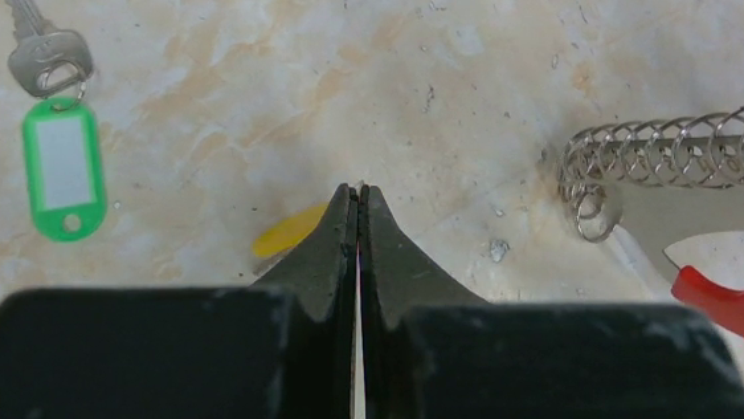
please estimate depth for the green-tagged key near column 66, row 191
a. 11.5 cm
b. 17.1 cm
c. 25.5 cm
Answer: b
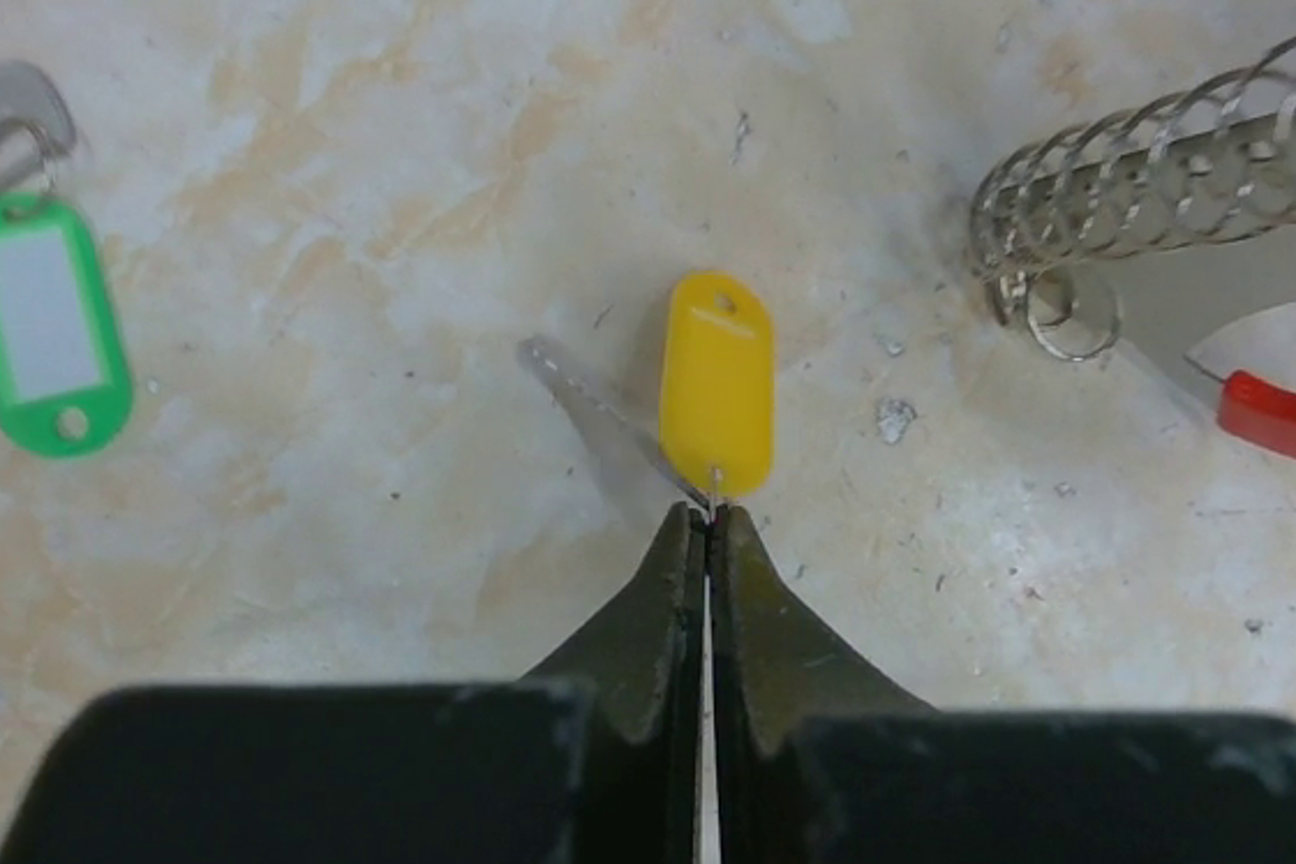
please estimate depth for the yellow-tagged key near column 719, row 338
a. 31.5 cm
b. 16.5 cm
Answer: b
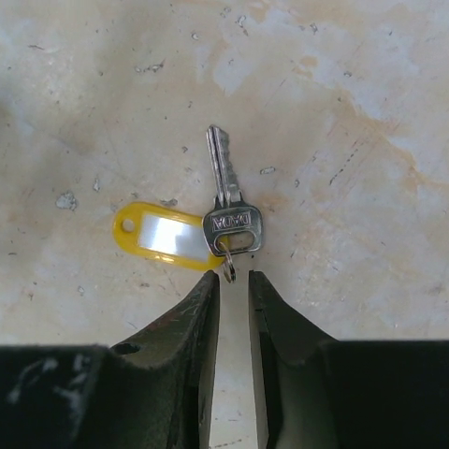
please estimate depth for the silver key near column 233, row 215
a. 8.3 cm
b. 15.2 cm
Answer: b
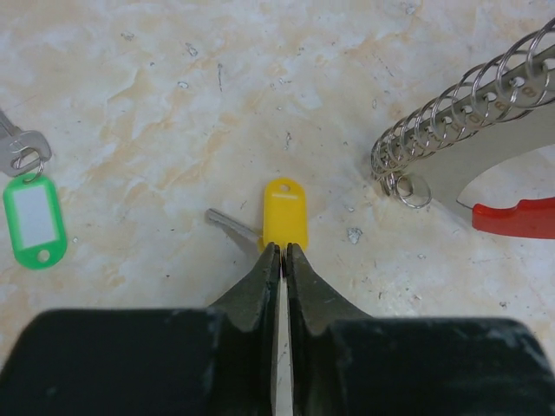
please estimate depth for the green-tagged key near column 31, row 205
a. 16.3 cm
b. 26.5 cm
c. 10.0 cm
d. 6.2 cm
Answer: a
